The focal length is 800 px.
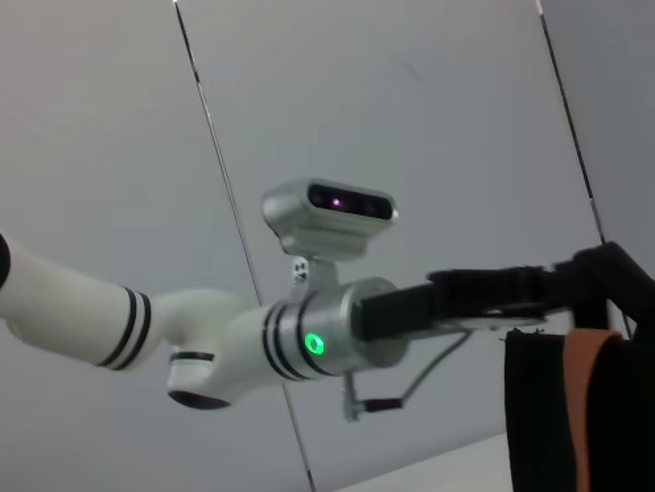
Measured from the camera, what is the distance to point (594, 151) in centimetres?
90.9

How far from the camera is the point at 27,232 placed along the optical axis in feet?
2.757

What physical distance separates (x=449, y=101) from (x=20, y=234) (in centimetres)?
49.1

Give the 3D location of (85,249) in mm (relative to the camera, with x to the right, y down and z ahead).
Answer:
(-257, 4, 850)

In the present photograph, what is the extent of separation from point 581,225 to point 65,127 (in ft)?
1.935

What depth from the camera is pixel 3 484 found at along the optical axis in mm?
828

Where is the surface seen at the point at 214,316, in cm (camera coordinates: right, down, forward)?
(-8.0, 5.0, 56.9)

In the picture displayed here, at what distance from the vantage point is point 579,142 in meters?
0.935

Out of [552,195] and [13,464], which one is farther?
[552,195]

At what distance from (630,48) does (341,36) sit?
30.4cm

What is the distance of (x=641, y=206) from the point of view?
85.3 cm

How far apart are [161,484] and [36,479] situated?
0.418 ft

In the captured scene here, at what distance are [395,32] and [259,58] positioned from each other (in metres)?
0.158

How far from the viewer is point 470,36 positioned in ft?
3.029

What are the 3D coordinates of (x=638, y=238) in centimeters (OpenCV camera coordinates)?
(33.7, -0.8, 87.4)

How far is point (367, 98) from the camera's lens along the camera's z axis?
0.904 meters

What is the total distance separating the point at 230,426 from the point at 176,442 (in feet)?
0.195

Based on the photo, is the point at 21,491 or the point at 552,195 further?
the point at 552,195

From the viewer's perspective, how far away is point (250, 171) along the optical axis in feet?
2.890

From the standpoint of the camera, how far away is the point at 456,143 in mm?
919
